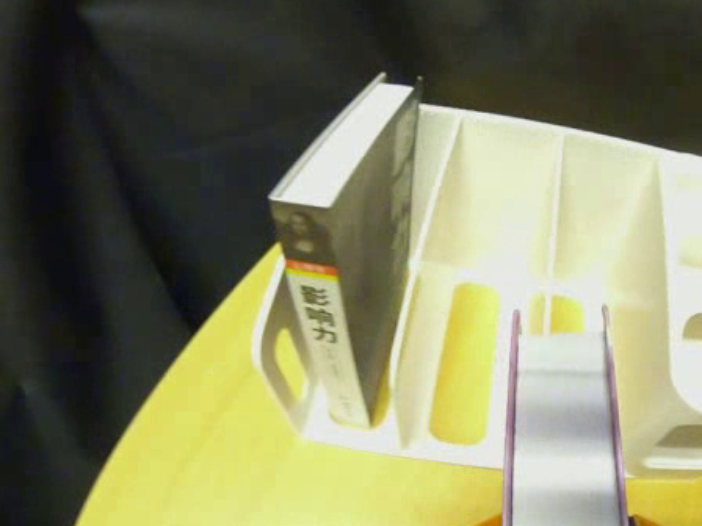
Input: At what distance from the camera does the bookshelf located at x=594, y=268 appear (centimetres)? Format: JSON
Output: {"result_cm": 42.2}
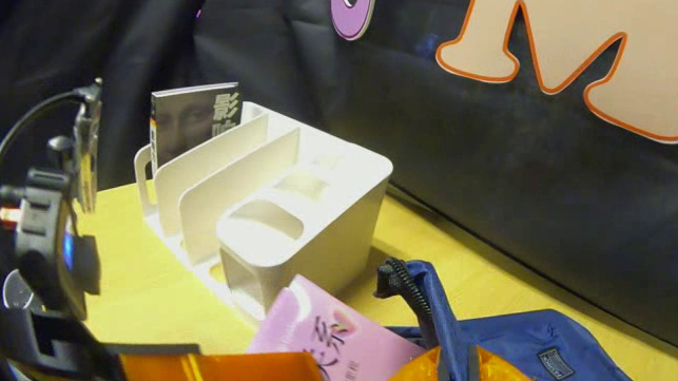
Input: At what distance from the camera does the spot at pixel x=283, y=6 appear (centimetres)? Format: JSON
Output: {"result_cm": 65.2}
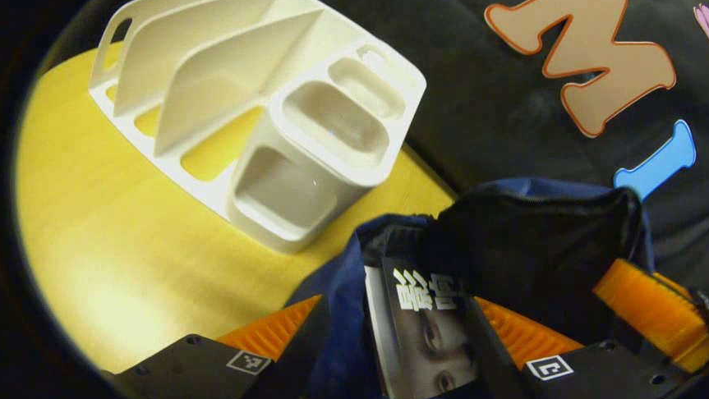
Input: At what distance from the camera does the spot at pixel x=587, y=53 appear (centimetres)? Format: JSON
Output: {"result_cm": 22.9}
